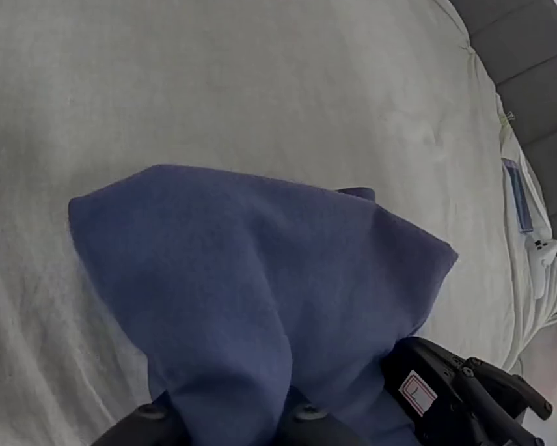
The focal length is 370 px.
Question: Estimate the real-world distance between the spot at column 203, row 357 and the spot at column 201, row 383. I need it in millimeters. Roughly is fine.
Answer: Going straight from the spot at column 203, row 357 to the spot at column 201, row 383 covers 8 mm.

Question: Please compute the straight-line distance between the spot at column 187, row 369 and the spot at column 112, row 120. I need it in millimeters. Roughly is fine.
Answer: In the real scene, the spot at column 187, row 369 and the spot at column 112, row 120 are separated by 114 mm, point to point.

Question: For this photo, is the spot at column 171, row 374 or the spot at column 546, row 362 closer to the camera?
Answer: When the spot at column 171, row 374 and the spot at column 546, row 362 are compared by distance to the camera, the closer is the spot at column 171, row 374.

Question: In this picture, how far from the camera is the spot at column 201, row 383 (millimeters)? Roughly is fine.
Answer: The spot at column 201, row 383 lies at roughly 90 mm from the camera.

